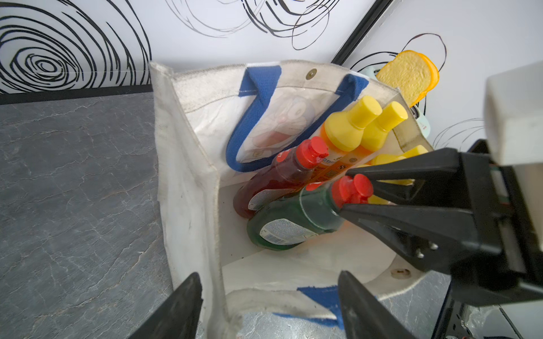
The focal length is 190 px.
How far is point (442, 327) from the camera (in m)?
0.437
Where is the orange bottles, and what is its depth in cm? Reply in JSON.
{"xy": [349, 129], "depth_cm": 23.5}
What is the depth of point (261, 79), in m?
0.157
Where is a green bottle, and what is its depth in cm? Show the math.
Pixel: (293, 217)
Edge pixels: (301, 189), (319, 234)
Size in pixels = sqrt((319 - 301)^2 + (234 - 189)^2) = 48 px
Actual size ≈ 4.9 cm
Distance = focal length * actual size / size in pixels = 190 * 4.9 / 48 = 19.4 cm
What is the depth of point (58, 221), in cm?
24.4
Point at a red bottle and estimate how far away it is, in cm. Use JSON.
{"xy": [273, 179], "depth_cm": 24.2}
